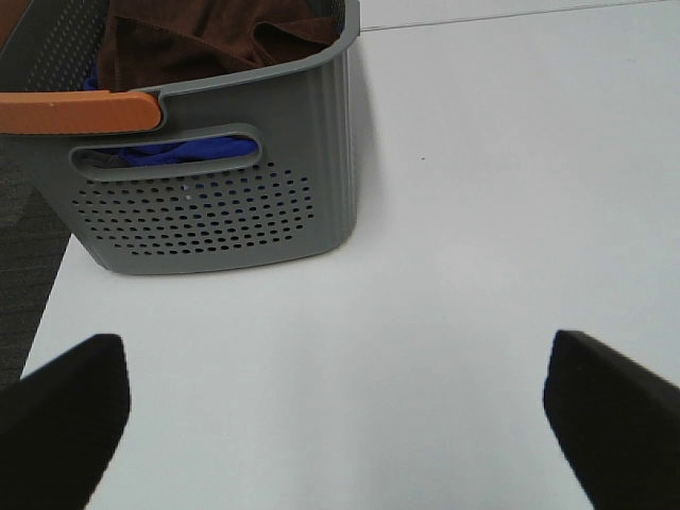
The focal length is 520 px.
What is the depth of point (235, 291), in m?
0.436
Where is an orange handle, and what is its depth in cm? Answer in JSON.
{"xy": [79, 108], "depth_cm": 29.5}
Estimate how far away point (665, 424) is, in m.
0.083
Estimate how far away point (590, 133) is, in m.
0.516
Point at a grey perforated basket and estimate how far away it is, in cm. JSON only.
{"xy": [211, 211], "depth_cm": 38.1}
